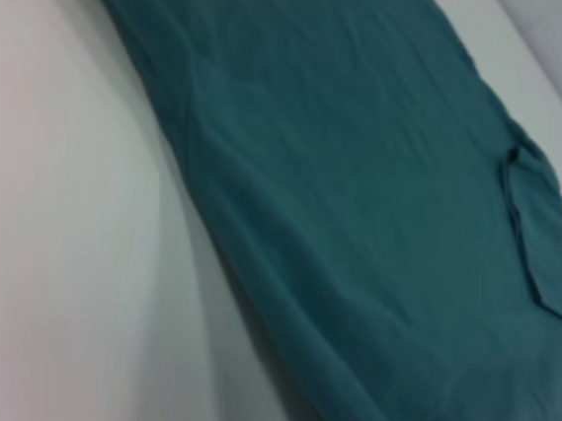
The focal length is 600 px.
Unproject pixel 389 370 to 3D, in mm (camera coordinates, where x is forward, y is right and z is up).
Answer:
(290, 52, -77)

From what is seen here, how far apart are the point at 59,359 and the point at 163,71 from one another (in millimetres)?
161

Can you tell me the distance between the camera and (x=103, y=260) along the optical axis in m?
0.228

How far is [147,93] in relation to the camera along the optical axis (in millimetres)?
301

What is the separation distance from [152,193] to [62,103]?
53mm

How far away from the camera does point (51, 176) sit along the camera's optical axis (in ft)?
0.766

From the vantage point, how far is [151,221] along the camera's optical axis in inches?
10.03

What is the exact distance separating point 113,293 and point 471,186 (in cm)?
34.5

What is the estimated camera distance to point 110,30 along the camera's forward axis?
0.307m

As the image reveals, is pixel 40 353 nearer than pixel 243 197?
Yes

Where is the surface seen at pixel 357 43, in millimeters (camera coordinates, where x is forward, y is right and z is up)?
(498, 62, 137)

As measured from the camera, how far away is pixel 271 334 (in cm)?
26.1

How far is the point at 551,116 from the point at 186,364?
0.753 metres

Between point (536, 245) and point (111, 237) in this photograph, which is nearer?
point (111, 237)

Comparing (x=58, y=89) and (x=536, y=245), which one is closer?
(x=58, y=89)

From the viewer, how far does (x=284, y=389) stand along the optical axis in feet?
0.842

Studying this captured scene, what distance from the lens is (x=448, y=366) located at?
0.322 metres
